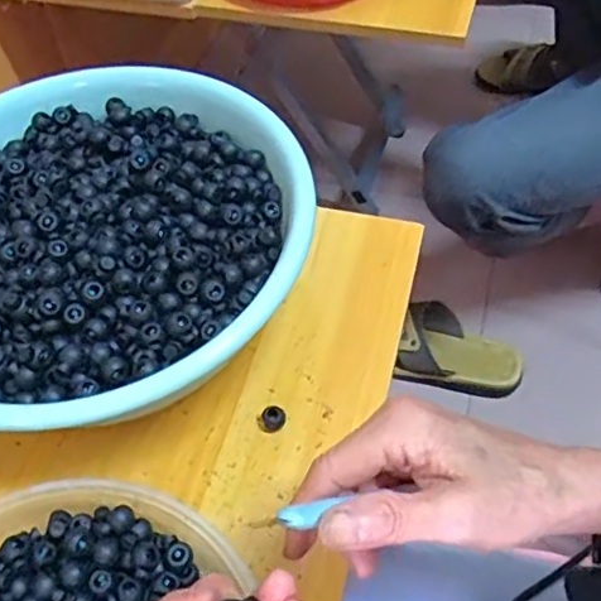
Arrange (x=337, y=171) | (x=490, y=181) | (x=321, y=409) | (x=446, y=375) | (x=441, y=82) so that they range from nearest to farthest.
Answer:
1. (x=321, y=409)
2. (x=490, y=181)
3. (x=446, y=375)
4. (x=337, y=171)
5. (x=441, y=82)

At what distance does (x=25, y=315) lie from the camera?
1.378 ft

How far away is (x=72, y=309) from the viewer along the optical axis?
422 millimetres

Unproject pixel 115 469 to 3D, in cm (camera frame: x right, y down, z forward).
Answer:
(-11.8, 10.7, 44.6)

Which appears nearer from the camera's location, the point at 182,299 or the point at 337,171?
the point at 182,299

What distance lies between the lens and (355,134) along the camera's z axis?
1372 mm

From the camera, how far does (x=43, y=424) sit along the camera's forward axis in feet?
1.22

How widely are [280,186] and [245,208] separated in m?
0.03

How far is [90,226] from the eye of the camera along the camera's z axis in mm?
445

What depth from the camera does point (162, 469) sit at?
17.59 inches

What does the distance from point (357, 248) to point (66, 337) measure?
9.42 inches

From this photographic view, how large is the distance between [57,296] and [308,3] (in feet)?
1.57

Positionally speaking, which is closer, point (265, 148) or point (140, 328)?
point (140, 328)

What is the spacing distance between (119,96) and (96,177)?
0.11m

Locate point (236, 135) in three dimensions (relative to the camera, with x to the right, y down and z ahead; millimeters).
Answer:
(-49, -126, 527)

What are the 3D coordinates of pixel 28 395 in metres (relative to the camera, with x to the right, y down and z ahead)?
(-0.162, 0.056, 0.413)

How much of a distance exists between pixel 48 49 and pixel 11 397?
2.445 feet

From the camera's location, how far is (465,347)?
1046mm

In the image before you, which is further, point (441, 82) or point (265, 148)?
point (441, 82)

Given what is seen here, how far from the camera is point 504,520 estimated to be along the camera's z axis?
0.922 ft

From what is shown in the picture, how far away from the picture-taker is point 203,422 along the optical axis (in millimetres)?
467

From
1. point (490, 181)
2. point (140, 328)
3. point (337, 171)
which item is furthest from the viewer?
point (337, 171)

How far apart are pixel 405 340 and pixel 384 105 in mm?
511
